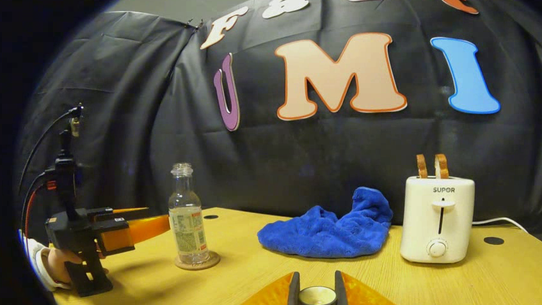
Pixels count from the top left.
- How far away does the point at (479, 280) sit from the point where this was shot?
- ~0.120 meters
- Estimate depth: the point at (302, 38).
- ~0.635 meters
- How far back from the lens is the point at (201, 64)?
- ~0.910 meters
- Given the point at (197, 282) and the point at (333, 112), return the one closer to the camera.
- The point at (197, 282)
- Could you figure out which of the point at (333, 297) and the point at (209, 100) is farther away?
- The point at (209, 100)
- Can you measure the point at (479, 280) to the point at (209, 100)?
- ~1.022 meters
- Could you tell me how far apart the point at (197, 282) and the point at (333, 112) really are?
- ~0.569 meters
